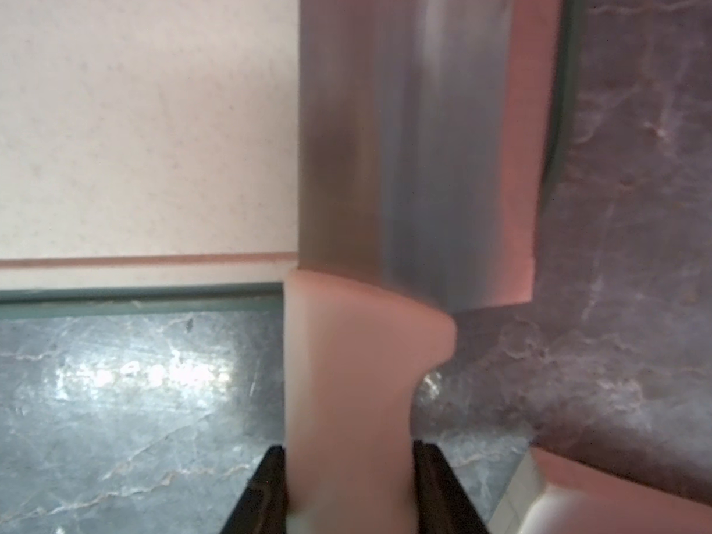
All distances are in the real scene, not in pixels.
need distance pixel (609, 355) to pixel (563, 178)
Close to 4.8 cm.
need distance pixel (244, 69) to pixel (15, 214)
Close to 5.7 cm.
need distance pixel (553, 230) to pixel (294, 310)
Close to 6.7 cm.
If I'm looking through this camera, how far away is pixel (294, 310)?
I'd say 7.5 cm.
